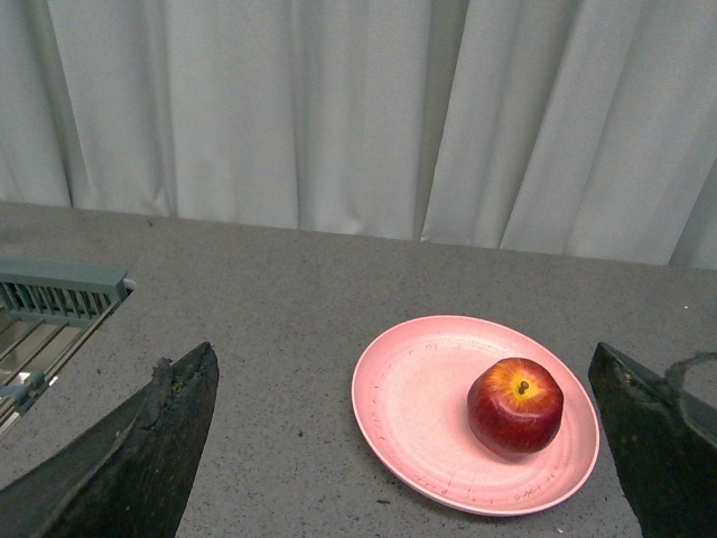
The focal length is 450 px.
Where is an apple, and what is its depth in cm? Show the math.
Location: (515, 407)
Edges: (478, 439), (553, 378)
Apparent size = sqrt((553 - 478)^2 + (439 - 378)^2) = 97 px
Actual size ≈ 8.2 cm
Distance from the camera = focal length * actual size / apparent size = 450 * 8.2 / 97 = 38.0 cm
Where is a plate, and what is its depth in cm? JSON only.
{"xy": [415, 392], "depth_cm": 45.5}
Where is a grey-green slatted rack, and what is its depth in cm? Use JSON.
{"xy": [56, 289], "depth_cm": 61.5}
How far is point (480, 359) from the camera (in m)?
0.496
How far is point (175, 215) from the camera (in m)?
0.774
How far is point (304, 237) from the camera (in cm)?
72.6
